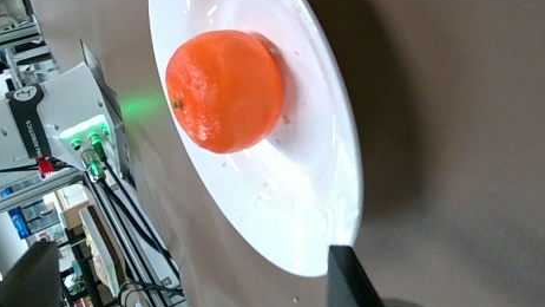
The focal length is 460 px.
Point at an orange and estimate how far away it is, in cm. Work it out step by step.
Pixel: (225, 86)
Edges: (206, 32), (245, 147)
Span in pixels = √((245 − 206)² + (147 − 32)²) = 121 px
Physical span ≈ 6.8 cm
Depth = focal length × physical span ÷ span in pixels = 460 × 6.8 ÷ 121 = 25.9 cm
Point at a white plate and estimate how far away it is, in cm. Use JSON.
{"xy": [288, 191], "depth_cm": 28.8}
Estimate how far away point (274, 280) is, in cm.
39.2
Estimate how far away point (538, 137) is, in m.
0.150
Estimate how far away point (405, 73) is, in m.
0.191
